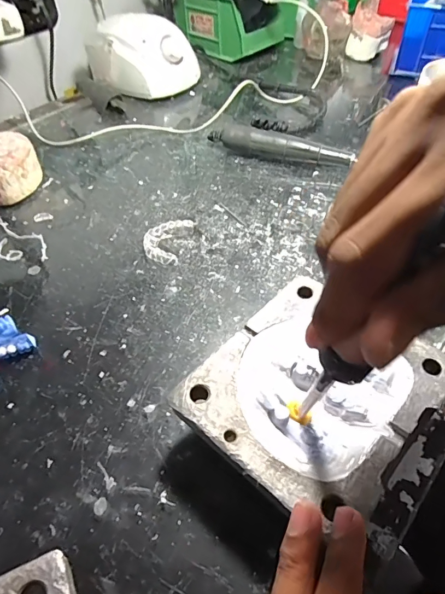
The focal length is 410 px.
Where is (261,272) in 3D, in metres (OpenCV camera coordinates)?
(0.033, -0.020, 0.344)

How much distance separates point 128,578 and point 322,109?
518 mm

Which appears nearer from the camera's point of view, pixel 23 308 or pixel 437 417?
pixel 437 417

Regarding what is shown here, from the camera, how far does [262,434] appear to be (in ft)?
0.684

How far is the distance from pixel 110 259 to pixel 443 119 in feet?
0.971

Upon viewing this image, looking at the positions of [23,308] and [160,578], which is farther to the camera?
[23,308]

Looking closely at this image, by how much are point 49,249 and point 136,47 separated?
341 millimetres

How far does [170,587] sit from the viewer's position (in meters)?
0.200

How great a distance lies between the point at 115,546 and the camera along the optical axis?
212 mm

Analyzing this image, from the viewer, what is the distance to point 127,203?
0.418m

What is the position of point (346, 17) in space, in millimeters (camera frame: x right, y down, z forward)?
(190, -426, 629)

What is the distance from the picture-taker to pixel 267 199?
1.353 ft

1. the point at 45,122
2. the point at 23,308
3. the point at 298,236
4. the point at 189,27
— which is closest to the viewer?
the point at 23,308

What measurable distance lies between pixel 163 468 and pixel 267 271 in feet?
0.584

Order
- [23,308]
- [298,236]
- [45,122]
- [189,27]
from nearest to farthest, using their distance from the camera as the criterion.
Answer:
[23,308], [298,236], [45,122], [189,27]

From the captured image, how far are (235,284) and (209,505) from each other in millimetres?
170

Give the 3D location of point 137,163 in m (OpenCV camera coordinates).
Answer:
(-0.097, -0.153, 0.470)

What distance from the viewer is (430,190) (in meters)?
0.108

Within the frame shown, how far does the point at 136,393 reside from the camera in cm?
27.2

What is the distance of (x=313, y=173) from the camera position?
44.4 centimetres

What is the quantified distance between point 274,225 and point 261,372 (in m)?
0.191

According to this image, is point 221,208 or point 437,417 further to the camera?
point 221,208

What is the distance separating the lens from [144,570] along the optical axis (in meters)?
0.205
